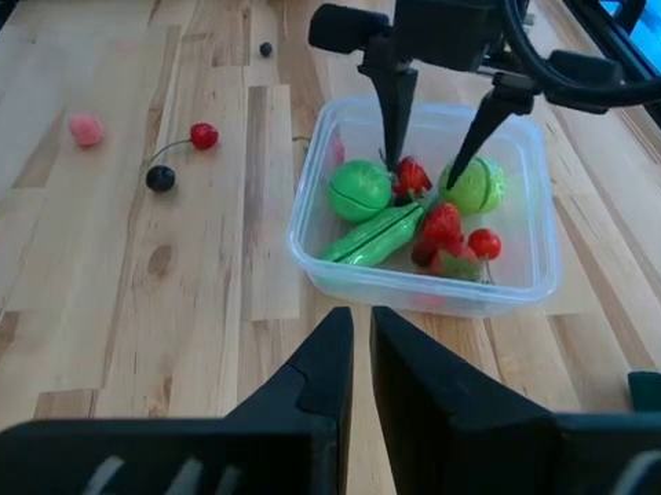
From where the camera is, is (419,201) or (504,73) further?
(419,201)

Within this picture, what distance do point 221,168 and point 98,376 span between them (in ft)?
0.678

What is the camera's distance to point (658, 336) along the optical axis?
33.7 cm

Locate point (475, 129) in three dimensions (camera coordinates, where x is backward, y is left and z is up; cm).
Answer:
(-32.8, -10.5, 8.5)

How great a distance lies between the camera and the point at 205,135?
0.425m

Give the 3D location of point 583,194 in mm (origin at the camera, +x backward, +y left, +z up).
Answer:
(-423, -235, 49)

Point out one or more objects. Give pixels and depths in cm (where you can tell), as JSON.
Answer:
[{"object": "clear tupperware", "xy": [424, 294]}, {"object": "strawberry", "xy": [411, 176], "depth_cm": 38.6}]

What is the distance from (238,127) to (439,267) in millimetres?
245

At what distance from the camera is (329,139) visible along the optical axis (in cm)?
38.2

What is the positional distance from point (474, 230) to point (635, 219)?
0.156 meters

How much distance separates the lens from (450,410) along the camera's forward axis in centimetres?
6.1

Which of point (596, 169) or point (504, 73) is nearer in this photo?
point (504, 73)

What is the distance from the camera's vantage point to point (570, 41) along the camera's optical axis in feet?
1.966

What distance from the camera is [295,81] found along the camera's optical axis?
0.500 metres

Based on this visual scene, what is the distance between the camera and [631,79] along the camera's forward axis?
55.3cm

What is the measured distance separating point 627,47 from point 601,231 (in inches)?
12.98

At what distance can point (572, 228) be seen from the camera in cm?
39.6

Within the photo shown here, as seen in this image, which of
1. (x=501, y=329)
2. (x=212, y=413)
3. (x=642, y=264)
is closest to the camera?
(x=212, y=413)
